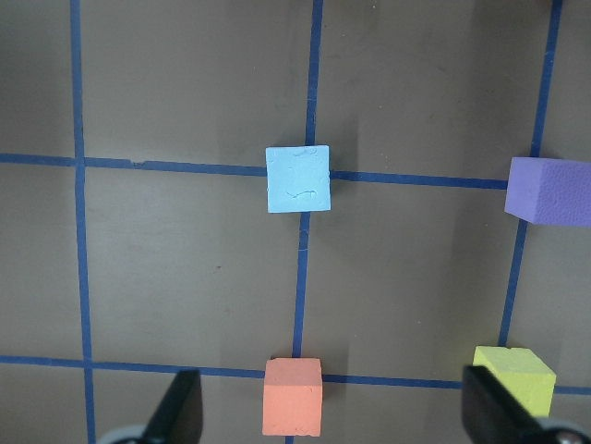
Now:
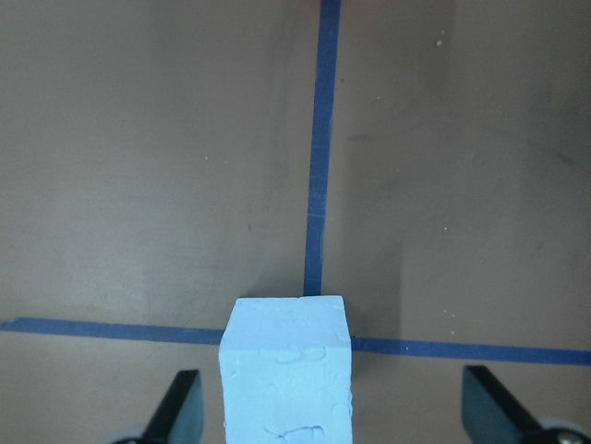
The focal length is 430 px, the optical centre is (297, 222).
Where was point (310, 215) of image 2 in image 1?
[309, 99]
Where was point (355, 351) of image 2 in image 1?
[333, 179]
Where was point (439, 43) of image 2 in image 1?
[373, 6]
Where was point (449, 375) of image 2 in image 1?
[385, 192]
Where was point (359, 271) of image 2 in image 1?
[335, 131]
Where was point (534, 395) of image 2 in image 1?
[433, 204]
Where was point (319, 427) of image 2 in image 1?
[314, 191]
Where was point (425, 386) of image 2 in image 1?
[372, 199]
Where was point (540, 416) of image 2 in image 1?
[437, 218]
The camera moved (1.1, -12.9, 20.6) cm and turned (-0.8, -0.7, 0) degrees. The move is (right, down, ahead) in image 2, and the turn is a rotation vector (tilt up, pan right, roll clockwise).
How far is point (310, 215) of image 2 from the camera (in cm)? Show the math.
In image 1: (309, 99)
Lens distortion: small
Without the rotation = (309, 99) rotated by (0.8, 0.7, 0) degrees = (314, 92)
Parallax in y = 92 - 215 = -123 px
Pixels from centre = 92 - 222 = -130 px
Depth = (focal length * move down - pixels from centre * move ahead) / parallax = (430 * (-12.9) - (-130) * 20.6) / (-123) = (-5547 - (-2678)) / (-123) = -2869 / (-123) = 23.3 cm
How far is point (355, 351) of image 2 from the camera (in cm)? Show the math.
In image 1: (333, 179)
Lens distortion: small
Without the rotation = (333, 179) rotated by (0.8, 0.7, 0) degrees = (338, 173)
Parallax in y = 173 - 351 = -178 px
Pixels from centre = 173 - 222 = -49 px
Depth = (focal length * move down - pixels from centre * move ahead) / parallax = (430 * (-12.9) - (-49) * 20.6) / (-178) = (-5547 - (-1009.4)) / (-178) = -4537.6 / (-178) = 25.5 cm
